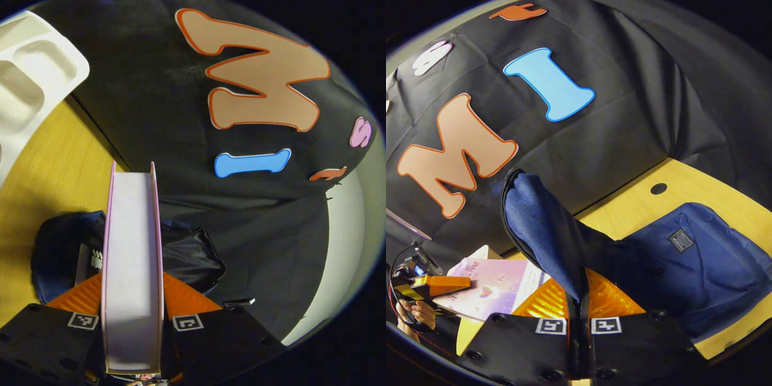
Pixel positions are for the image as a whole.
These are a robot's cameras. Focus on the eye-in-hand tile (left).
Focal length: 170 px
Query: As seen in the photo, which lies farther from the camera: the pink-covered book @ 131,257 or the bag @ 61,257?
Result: The bag.
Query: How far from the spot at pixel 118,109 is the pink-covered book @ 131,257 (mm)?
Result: Approximately 361 mm.
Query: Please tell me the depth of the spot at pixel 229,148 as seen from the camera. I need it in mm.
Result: Approximately 495 mm.
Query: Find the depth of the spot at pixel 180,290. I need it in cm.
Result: Approximately 10 cm.
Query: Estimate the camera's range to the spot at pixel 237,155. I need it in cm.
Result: Approximately 53 cm.
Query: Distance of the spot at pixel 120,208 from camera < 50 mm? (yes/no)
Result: No.
